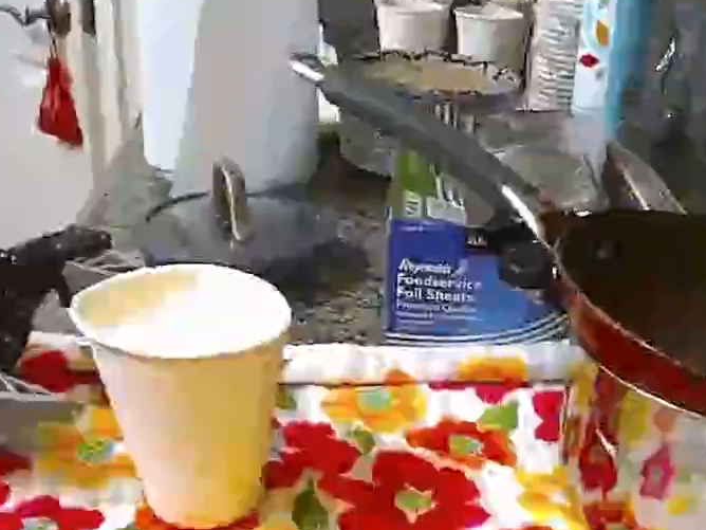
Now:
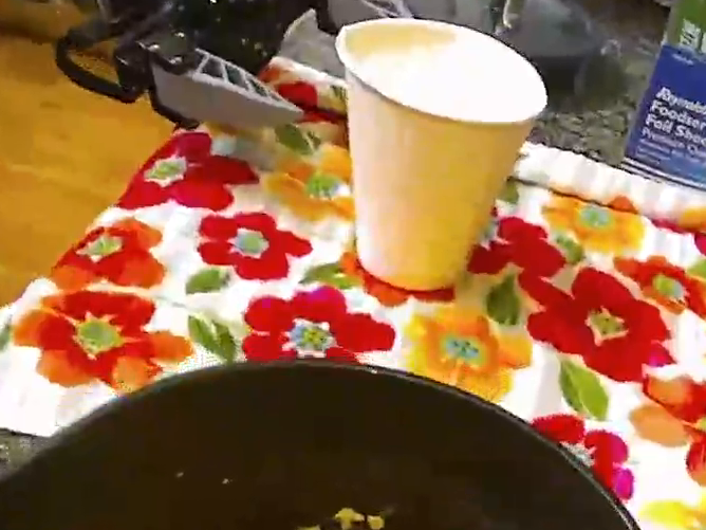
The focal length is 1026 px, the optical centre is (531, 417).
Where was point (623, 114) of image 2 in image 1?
[373, 291]
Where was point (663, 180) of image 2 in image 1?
[428, 344]
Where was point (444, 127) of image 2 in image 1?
[204, 366]
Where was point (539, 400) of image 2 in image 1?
out of view
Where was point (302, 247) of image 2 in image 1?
[93, 518]
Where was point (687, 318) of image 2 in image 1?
[490, 470]
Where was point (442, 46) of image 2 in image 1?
[182, 291]
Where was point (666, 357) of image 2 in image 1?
[481, 514]
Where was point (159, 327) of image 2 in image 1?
out of view
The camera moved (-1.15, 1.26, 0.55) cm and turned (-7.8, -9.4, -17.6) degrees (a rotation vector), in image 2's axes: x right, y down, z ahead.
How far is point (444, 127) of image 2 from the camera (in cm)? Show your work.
In image 1: (204, 366)
Lens distortion: small
Corrected for the turn = (204, 366) rotated by (7.8, 9.4, 17.6) degrees = (425, 160)
Parallax in y = 160 - 127 = 33 px
Pixels from centre = 160 - 417 = -257 px
Depth = (focal length * move down - pixels from centre * move ahead) / parallax = (1026 * 1.26 - (-257) * 0.55) / 33 = (1292.76 - (-141.35)) / 33 = 1434.11 / 33 = 43.5 cm
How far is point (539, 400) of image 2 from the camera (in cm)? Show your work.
In image 1: out of view, so can't triangulate
Estimated depth ≈ 46.5 cm
